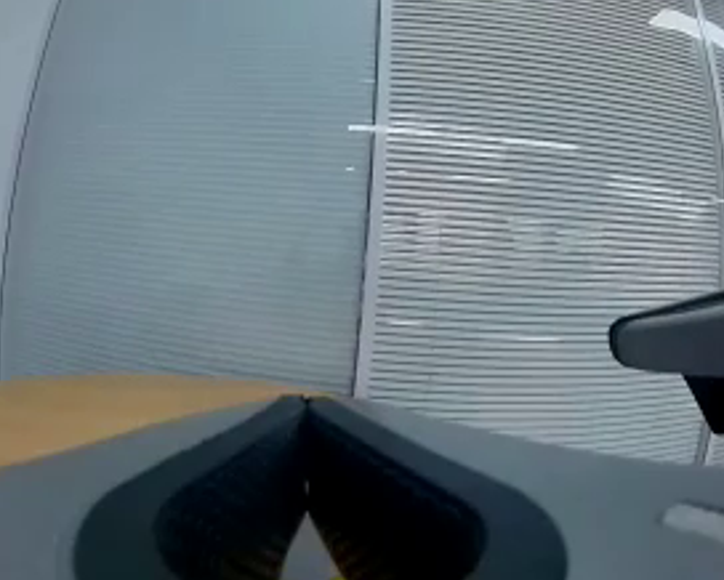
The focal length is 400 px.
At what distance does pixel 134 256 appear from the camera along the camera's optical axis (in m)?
1.001

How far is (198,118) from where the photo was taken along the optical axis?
0.985m

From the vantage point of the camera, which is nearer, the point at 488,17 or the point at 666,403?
the point at 488,17

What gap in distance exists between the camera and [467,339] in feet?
3.462

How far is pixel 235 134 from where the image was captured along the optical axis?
993 mm

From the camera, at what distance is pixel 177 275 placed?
3.311 feet

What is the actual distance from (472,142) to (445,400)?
68.4cm

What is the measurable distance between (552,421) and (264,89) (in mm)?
1213

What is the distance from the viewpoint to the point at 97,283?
3.283 ft

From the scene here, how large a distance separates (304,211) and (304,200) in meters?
0.028

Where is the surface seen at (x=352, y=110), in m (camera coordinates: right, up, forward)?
(-0.018, 0.478, 1.003)

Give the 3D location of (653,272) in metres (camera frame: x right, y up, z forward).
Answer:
(0.852, 0.019, 1.076)

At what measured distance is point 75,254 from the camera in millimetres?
992

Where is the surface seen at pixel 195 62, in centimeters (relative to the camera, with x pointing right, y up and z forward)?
(-47.8, 65.1, 97.3)

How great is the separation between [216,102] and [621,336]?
1096mm

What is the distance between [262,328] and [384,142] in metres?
0.584

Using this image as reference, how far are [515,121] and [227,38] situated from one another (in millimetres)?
865

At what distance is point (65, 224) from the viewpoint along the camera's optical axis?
0.985 meters

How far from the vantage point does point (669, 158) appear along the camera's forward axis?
3.480ft

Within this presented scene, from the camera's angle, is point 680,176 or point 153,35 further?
point 680,176
